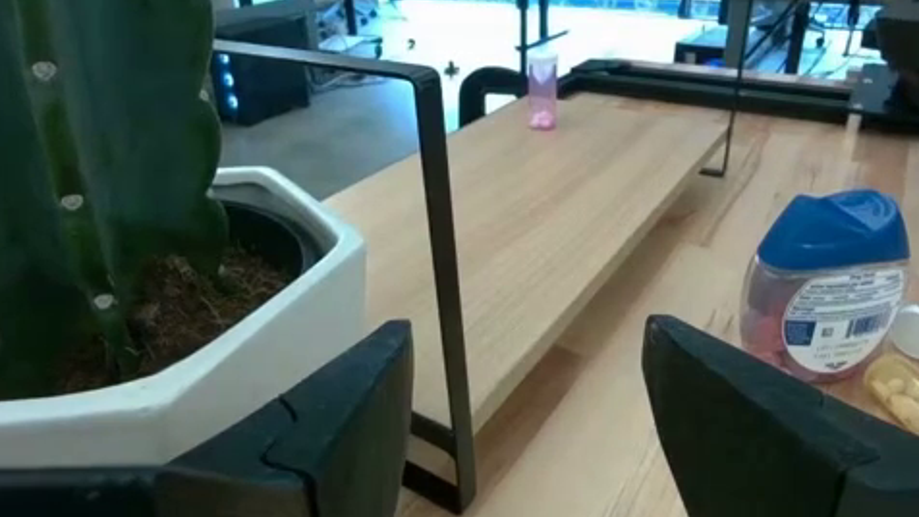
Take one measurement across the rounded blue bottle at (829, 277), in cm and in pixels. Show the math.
Actual size ≈ 7.2 cm
Opposite edges: (759, 243), (896, 311)
Size in the image = √((896 - 759)² + (311 - 243)²) = 153 px
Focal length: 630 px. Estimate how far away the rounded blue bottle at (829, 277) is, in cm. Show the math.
Distance = focal length × actual size / size in the image = 630 × 7.2 / 153 = 29.6 cm
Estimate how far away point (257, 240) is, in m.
0.204
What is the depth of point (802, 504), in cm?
6.2
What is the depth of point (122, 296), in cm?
14.9
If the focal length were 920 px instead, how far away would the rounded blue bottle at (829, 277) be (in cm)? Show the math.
Distance = focal length × actual size / size in the image = 920 × 7.2 / 153 = 43.3 cm
